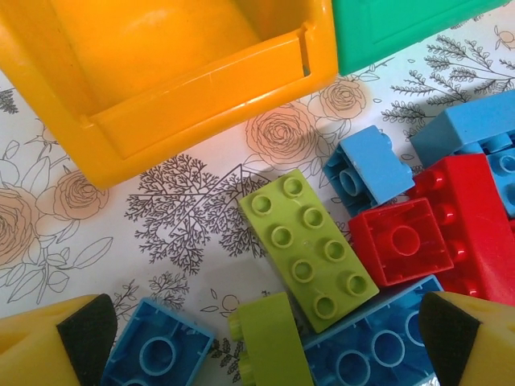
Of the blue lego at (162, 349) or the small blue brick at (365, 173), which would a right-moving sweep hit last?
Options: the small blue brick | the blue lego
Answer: the small blue brick
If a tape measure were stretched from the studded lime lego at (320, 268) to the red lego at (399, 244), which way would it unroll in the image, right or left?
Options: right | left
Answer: right
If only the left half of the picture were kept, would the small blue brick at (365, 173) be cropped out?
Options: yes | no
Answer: yes
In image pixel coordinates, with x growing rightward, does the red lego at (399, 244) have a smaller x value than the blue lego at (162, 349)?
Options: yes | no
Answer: no
